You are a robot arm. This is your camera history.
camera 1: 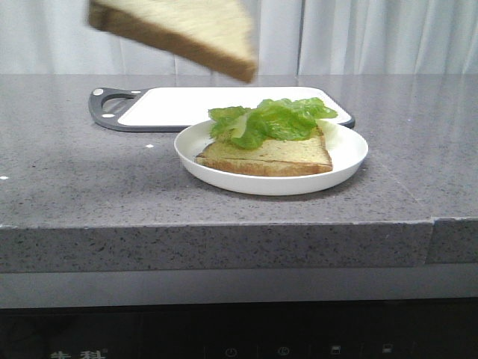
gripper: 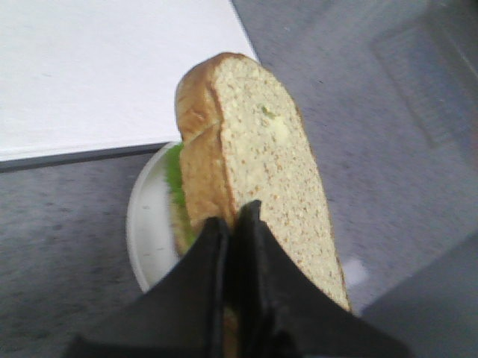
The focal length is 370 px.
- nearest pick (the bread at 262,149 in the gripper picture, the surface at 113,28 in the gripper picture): bread at 262,149 in the gripper picture
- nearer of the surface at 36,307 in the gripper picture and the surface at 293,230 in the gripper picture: surface at 293,230 in the gripper picture
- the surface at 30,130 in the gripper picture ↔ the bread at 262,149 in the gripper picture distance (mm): 199
